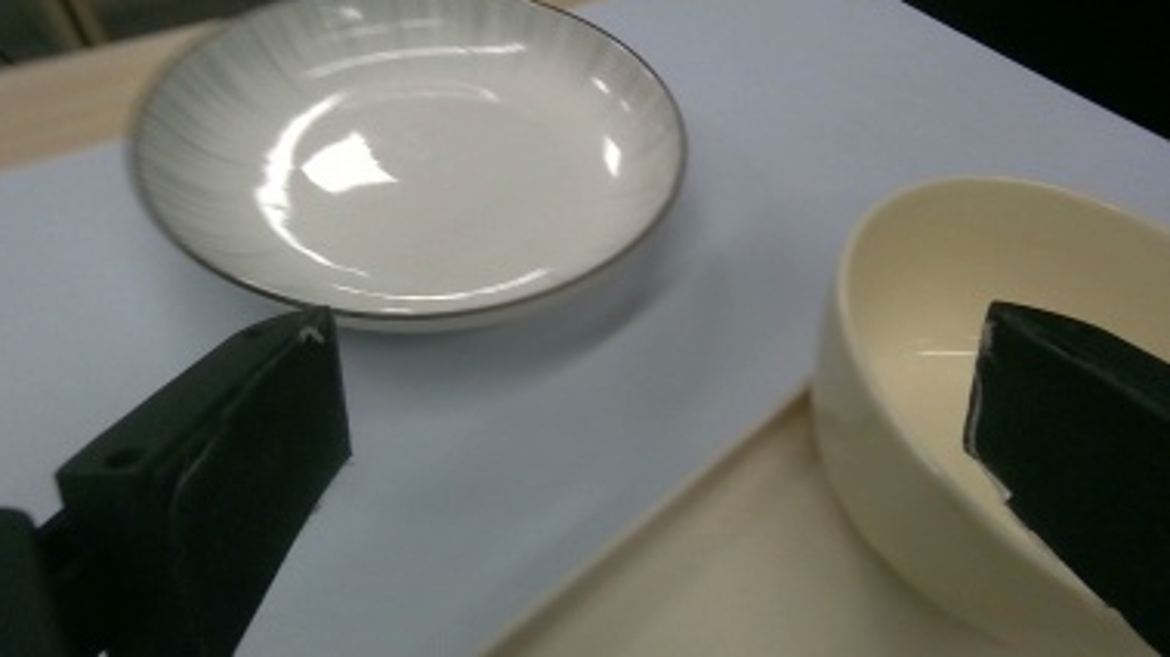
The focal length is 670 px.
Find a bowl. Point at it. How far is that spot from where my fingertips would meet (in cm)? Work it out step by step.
Where the fingertips would meet: pixel (647, 331), depth ~ 11.4 cm
Bowl: pixel (409, 140), depth ~ 25.6 cm
Forward = object depth - fingertip depth = 25.6 - 11.4 = 14.2 cm
Right of the fingertips ~ -7.9 cm
Down from the fingertips ~ -6.4 cm
Straight-line distance = sqrt(forward**2 + right**2 + down**2) = sqrt(14.2**2 + (-7.9)**2 + (-6.4)**2) = 17.5 cm
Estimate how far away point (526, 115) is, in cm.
27.2
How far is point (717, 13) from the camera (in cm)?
35.9
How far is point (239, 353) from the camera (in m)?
0.074
